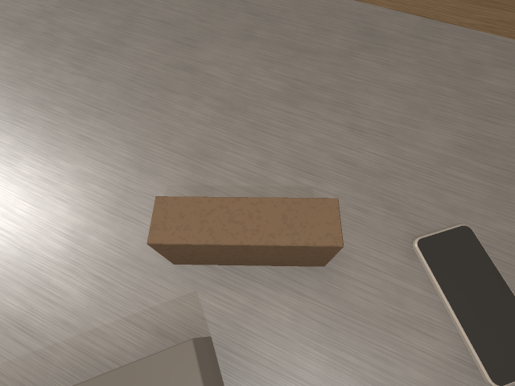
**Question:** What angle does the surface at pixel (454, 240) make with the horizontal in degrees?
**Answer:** 0

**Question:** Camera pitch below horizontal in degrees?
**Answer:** 64

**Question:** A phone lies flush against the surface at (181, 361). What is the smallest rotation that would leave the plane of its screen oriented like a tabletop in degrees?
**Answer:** 0

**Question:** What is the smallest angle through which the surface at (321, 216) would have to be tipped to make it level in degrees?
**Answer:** 0

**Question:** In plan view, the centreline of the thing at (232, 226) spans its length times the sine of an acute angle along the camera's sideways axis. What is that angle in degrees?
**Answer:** 87

